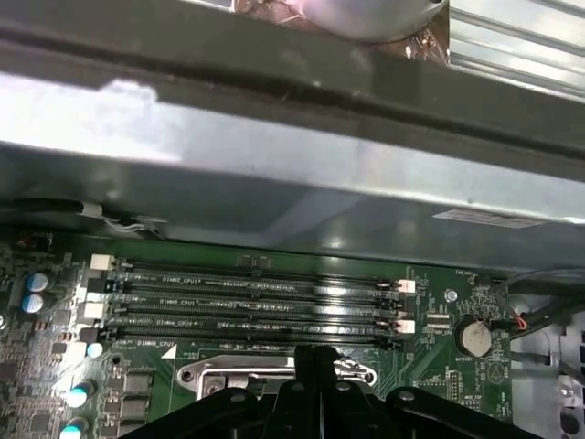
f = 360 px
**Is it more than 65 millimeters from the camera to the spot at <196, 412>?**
Yes.

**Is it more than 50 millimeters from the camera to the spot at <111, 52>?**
No.

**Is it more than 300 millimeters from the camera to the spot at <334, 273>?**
No.

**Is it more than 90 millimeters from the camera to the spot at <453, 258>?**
Yes.

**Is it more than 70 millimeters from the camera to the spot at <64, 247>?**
Yes.

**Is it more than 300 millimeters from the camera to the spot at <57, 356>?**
No.

